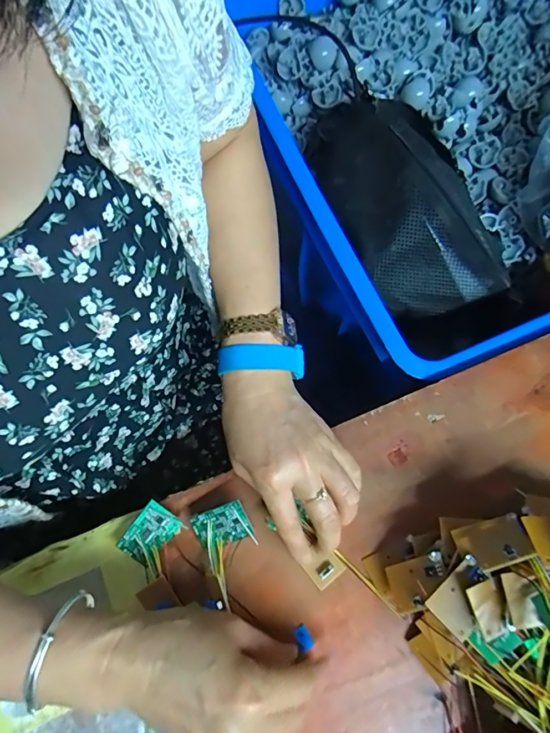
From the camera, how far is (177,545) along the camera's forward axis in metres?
0.34

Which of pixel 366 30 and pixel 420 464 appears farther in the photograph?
pixel 366 30

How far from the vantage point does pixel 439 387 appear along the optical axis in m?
0.38

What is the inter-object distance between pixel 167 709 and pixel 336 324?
1.365ft

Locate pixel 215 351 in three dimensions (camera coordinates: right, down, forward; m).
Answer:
(-0.067, -0.017, 0.488)

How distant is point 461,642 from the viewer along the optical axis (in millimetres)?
277

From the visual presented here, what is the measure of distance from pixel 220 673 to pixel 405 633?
0.501 ft

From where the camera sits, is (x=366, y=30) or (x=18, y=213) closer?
(x=18, y=213)

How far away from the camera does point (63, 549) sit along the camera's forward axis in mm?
340

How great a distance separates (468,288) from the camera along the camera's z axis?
48.4cm

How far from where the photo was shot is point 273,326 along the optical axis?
1.098 feet

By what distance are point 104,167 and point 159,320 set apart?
0.293ft

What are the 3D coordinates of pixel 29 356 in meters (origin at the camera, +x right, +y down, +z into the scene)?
(-0.121, -0.005, 0.212)

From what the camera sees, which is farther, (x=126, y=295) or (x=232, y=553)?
(x=232, y=553)

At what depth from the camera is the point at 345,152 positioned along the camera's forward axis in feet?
1.55

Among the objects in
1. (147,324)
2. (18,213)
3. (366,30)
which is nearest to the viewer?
(18,213)

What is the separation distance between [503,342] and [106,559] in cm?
38.3

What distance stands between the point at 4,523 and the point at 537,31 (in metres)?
0.93

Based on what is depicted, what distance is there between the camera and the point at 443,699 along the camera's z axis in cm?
30.7

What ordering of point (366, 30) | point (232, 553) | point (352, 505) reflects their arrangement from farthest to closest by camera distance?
point (366, 30), point (232, 553), point (352, 505)

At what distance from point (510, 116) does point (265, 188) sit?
434 mm

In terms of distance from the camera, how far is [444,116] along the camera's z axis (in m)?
0.56

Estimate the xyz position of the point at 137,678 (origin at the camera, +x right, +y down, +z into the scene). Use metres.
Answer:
(-0.077, 0.174, 0.241)
